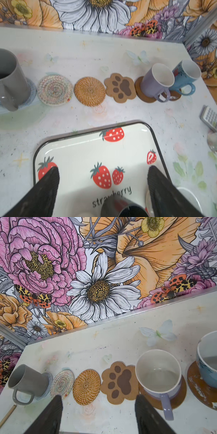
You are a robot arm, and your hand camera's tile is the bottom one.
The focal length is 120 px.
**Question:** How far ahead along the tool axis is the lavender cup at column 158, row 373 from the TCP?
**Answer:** About 17.7 centimeters along the axis.

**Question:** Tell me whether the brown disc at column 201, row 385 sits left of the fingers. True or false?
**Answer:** False.

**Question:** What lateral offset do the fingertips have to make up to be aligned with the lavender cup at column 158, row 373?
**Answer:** Roughly 16.1 centimeters to the right.

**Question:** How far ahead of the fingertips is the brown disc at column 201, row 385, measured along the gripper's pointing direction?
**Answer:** The brown disc at column 201, row 385 is 12.7 centimeters ahead.

